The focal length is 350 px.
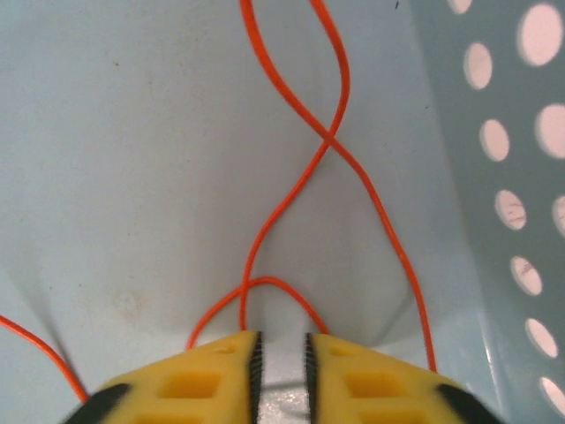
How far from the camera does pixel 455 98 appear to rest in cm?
7.6

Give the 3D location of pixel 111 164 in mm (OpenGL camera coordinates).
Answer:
(-45, 13, -91)

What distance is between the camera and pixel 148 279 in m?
0.096

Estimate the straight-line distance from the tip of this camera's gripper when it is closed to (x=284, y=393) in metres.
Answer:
0.017

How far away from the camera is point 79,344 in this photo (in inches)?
3.92

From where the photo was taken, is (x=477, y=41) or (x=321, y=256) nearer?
(x=477, y=41)

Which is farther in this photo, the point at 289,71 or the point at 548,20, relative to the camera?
the point at 289,71

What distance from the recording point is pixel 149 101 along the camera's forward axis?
0.290 ft

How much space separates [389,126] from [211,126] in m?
0.045

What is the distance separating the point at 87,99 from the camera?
89 mm

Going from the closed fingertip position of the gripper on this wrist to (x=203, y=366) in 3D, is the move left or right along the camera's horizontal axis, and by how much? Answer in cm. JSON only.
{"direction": "left", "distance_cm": 1.7}

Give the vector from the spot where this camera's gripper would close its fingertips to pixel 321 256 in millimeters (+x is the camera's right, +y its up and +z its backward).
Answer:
(10, 24, 0)

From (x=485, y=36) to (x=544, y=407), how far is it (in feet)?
0.274

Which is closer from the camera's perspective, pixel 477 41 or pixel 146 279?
pixel 477 41

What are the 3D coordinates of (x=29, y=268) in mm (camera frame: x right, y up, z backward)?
(-71, -15, -96)

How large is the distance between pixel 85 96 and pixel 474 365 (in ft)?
0.416

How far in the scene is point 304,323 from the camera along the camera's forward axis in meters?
0.097

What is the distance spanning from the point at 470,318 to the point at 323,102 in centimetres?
7.0

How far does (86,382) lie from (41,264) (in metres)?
0.037

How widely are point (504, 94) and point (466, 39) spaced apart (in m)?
0.014

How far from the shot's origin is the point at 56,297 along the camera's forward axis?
0.097 m

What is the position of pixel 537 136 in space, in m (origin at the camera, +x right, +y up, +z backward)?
(0.043, 0.013, -0.058)

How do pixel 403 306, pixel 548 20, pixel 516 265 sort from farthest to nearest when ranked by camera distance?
pixel 403 306 > pixel 516 265 > pixel 548 20

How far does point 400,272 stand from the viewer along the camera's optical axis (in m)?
0.093

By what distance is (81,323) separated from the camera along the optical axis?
0.098 m

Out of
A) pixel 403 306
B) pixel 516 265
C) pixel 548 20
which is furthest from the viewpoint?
pixel 403 306
